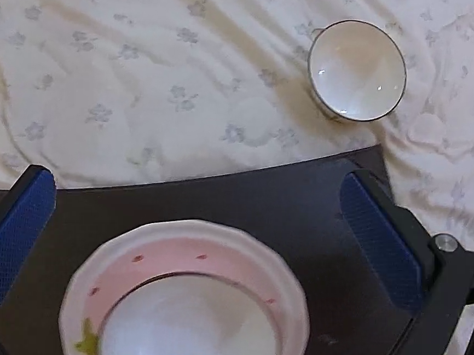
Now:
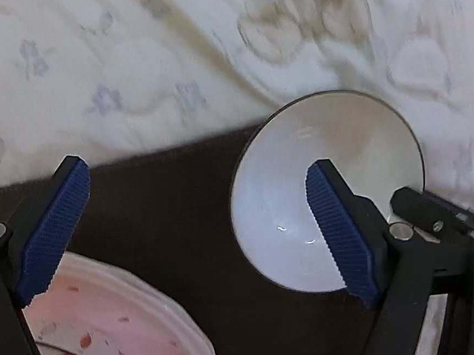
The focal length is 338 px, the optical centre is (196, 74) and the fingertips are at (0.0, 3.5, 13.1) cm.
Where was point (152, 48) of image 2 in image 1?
[265, 105]
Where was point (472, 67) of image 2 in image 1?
[462, 133]
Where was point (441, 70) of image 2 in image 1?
[441, 135]
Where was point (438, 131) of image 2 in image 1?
[438, 172]
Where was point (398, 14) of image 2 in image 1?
[414, 98]
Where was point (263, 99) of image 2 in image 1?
[332, 145]
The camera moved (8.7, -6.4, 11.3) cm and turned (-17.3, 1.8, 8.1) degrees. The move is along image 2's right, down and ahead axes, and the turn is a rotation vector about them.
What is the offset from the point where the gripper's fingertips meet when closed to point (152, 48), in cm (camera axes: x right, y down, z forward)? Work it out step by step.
Same point in image 1: (265, 105)
Lens distortion: small
Corrected for the turn = (265, 105) rotated by (17.3, -1.8, -8.1) degrees = (252, -7)
Shift in x = 252 - 152 = 100 px
Pixels from centre = 252 - 196 = 56 px
Depth = (focal length · move right - pixels from centre · move ahead) / shift = (338 · 8.7 - 56 · 11.3) / 100 = (2940.6 - 632.8) / 100 = 2307.8 / 100 = 23.1 cm
Right of the camera = (x - centre x) · depth / focal length = (152 - 196) · 23.1 / 338 = -3.0 cm
Down from the camera = (y - centre y) · depth / focal length = (48 - 74) · 23.1 / 338 = -1.8 cm
Offset = (right, down, depth) - fingertips = (-3.0, -1.8, 23.1) - (0.0, 3.5, 13.1) = (-3.0, -5.3, 10.0) cm
Would the fingertips close on that exact spot? no
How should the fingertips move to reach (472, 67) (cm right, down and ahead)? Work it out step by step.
Same point in image 1: (462, 133)
Lens distortion: too large to triangulate
Estimated depth ≈ 21.2 cm
Right of the camera ≈ 22.9 cm
Down from the camera ≈ -0.6 cm
Offset = (right, down, depth) - fingertips = (22.9, -0.6, 21.2) - (0.0, 3.5, 13.1) = (22.9, -4.1, 8.1) cm
Would the fingertips close on that exact spot? no
